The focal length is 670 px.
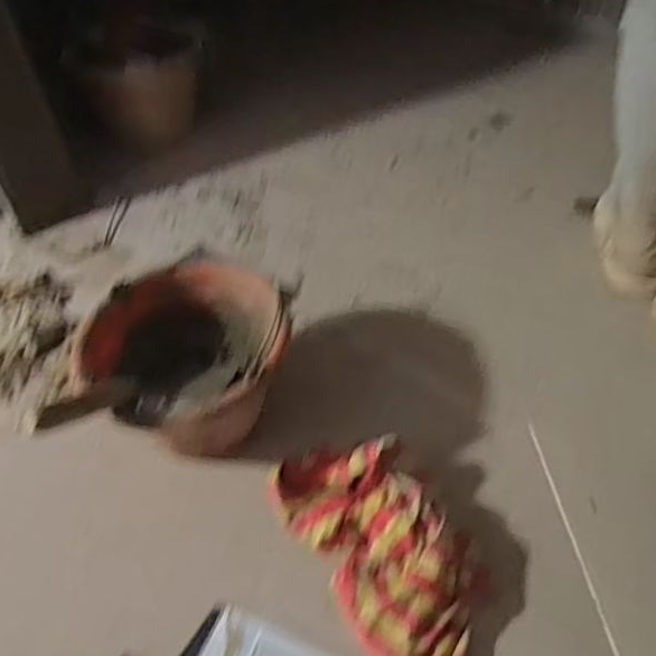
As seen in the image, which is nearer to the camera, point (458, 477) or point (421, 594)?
point (421, 594)

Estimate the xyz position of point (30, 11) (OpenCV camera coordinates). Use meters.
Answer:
(-0.481, -0.515, 1.003)

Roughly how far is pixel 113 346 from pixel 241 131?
0.649 metres

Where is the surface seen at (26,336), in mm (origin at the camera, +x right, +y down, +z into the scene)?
(-438, 5, 955)

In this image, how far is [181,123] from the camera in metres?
1.227

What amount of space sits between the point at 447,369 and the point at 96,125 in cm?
74.4

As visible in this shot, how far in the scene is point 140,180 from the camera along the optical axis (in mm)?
1203

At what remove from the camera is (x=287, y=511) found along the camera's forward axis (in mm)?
764

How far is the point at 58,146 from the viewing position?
1.122 metres

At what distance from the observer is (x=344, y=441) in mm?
863

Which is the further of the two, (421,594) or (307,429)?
(307,429)

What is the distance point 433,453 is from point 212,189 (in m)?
0.655

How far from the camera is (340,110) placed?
142.4 centimetres

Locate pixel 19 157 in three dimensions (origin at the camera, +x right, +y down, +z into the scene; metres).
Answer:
(-0.531, -0.299, 1.096)

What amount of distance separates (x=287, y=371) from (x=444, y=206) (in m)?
0.426

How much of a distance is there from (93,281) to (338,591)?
2.049 feet

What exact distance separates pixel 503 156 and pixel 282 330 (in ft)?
2.128

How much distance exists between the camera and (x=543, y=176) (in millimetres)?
1169

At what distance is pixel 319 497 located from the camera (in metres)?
0.760

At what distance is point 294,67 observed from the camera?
1347 mm
